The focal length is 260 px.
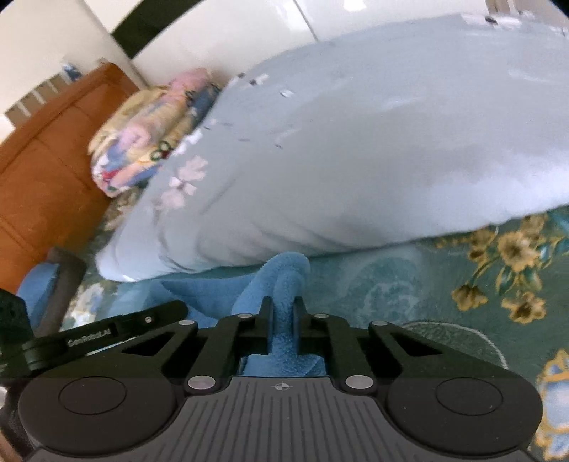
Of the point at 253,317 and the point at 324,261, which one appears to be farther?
the point at 324,261

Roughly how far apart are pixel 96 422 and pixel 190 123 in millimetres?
1044

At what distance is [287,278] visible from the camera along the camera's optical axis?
143 millimetres

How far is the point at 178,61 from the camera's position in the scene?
1.243 m

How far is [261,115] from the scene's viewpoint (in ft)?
1.684

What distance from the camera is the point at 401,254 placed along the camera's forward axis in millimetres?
229

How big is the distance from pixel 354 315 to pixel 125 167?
93.6 cm

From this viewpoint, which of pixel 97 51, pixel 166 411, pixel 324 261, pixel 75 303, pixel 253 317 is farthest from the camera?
pixel 97 51

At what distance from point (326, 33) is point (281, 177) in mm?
1236

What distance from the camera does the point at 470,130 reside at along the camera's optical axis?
21.3cm

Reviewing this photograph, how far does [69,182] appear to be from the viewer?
0.799 metres

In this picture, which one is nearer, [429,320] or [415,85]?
[429,320]

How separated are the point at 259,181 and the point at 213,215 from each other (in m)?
0.075

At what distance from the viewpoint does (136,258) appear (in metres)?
0.409

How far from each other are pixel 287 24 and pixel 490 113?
1.286 meters

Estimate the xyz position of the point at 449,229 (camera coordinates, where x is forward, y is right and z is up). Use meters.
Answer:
(0.207, 0.152, 0.013)

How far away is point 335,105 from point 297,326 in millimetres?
396

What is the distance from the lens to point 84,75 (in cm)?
89.9

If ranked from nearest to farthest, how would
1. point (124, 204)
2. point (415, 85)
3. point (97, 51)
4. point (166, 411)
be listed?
point (166, 411) → point (415, 85) → point (124, 204) → point (97, 51)

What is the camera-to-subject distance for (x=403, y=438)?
3.7cm

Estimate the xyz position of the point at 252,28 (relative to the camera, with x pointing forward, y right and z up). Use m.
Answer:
(1.061, -0.152, 1.136)

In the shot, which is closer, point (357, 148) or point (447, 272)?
point (447, 272)

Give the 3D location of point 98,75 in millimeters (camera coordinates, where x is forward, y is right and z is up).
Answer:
(943, -968, 893)
